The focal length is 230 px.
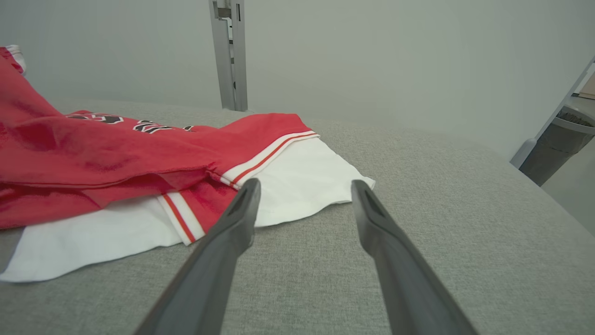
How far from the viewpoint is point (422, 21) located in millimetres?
537

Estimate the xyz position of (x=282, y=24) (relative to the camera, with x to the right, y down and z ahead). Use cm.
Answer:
(-3.5, -34.5, 54.5)

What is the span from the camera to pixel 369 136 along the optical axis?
13.85 inches

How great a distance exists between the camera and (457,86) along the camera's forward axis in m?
0.63

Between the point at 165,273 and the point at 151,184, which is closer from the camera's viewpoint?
the point at 165,273

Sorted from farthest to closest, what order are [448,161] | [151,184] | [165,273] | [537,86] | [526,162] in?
[526,162] > [537,86] > [448,161] > [151,184] > [165,273]

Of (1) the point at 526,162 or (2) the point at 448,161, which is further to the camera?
(1) the point at 526,162

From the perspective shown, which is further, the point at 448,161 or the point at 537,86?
the point at 537,86

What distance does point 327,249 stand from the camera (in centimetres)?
18.2

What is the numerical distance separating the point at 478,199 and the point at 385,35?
473 millimetres

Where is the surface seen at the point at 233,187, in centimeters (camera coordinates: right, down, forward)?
(-5.5, 1.7, 19.5)

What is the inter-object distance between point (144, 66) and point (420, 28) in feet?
2.36

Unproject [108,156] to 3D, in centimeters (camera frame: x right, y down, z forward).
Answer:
(-14.8, -0.9, 17.6)

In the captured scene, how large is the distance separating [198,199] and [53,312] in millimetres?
109

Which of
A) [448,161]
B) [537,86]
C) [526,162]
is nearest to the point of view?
[448,161]

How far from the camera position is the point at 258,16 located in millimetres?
537

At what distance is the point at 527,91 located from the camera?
63.8cm

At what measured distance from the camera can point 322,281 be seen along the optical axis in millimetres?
162

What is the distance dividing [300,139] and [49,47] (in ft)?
2.55

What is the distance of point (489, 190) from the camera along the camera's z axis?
0.891 feet

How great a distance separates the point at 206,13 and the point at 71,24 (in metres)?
0.35

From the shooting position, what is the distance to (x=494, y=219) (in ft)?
0.76

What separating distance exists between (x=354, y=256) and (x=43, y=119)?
0.28 m
